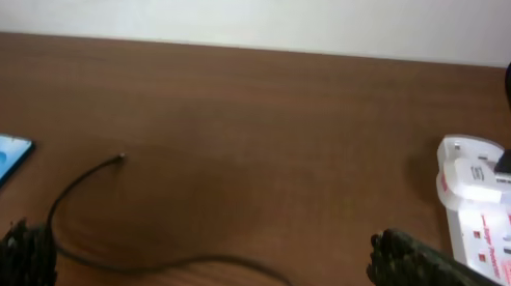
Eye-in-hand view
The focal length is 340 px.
Relative to the gripper, is the white elongated plastic power strip at (486,198) on the left?
=> No
What distance along the pointing axis separates the jaws from the white elongated plastic power strip at (486,198), in meters? Leave out the unit.
=> 0.176
